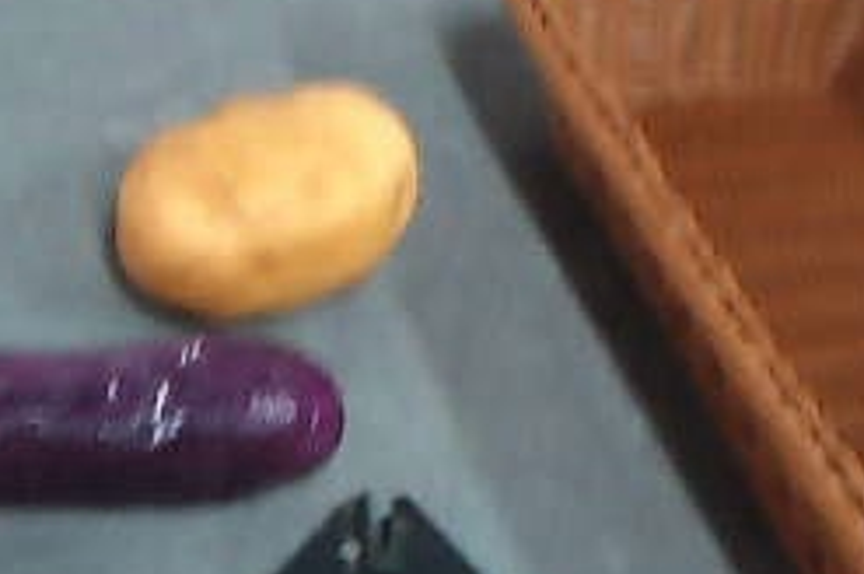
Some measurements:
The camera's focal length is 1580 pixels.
How long is the potato in actual size (cm)? Round it.
Answer: Approx. 9 cm
i wonder if the potato is wider than 10 cm
Answer: No
What's the z-distance of the potato from the camera (cm)? Round it.
Answer: Approx. 43 cm
